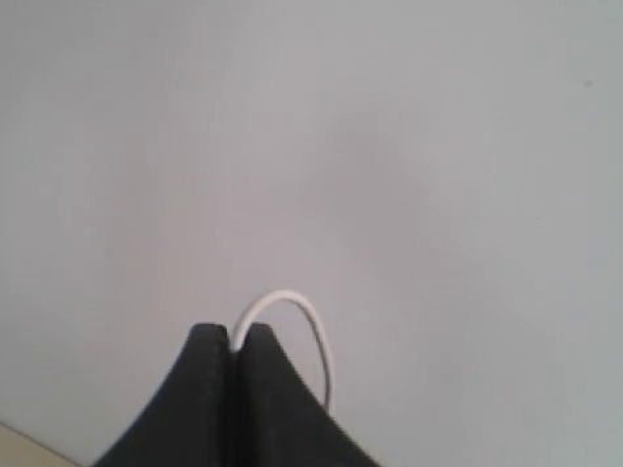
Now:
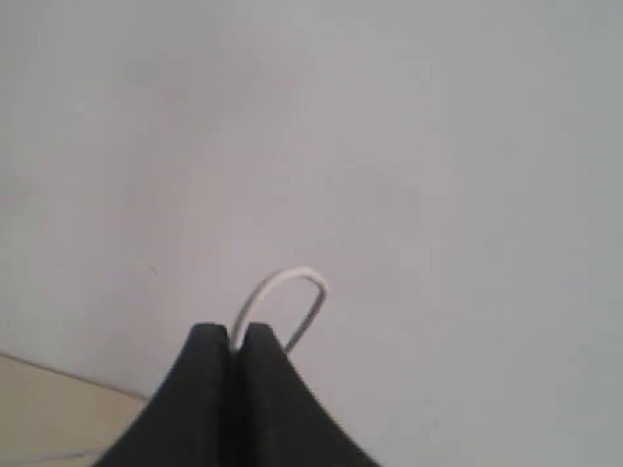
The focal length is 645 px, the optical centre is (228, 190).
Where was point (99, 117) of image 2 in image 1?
[363, 309]
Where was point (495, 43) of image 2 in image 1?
out of view
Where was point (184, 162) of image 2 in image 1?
[458, 366]
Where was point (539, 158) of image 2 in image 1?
out of view
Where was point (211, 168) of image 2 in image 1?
[492, 377]
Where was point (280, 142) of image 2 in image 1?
[581, 356]
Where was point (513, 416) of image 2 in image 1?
out of view
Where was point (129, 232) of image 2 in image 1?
[387, 436]
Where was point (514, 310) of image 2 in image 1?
out of view
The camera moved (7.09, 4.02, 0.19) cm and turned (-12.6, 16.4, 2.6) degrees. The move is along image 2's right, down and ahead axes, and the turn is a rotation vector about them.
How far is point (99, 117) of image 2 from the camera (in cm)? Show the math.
Same point in image 1: (363, 309)
Lens distortion: small
Without the rotation = (363, 309) rotated by (12.6, -16.4, -2.6) degrees = (177, 162)
Shift in x = 177 - 99 = 78 px
Pixels from centre = 177 - 228 = -51 px
Depth = (focal length * move right - pixels from centre * move ahead) / shift = (645 * 7.09 - (-51) * 0.19) / 78 = (4573.05 - (-9.69)) / 78 = 4582.74 / 78 = 58.8 cm
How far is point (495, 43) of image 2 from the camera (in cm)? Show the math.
Same point in image 1: out of view, so can't triangulate
Depth ≈ 47.0 cm
